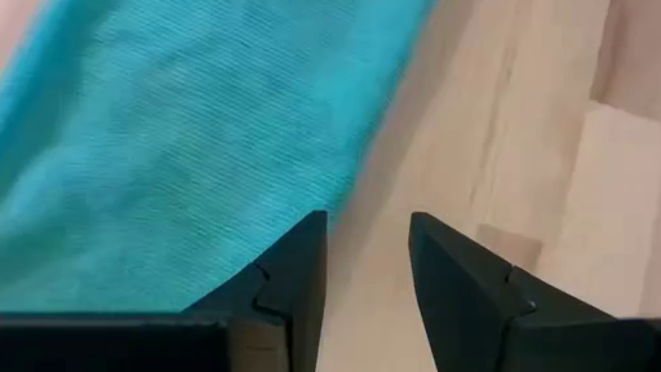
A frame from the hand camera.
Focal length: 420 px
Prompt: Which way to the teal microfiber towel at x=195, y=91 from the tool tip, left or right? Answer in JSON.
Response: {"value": "left"}

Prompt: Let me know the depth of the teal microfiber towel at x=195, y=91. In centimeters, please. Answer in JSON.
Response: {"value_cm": 16.8}

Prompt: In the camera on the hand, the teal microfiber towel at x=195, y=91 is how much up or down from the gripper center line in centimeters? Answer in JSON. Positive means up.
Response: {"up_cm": 2.4}

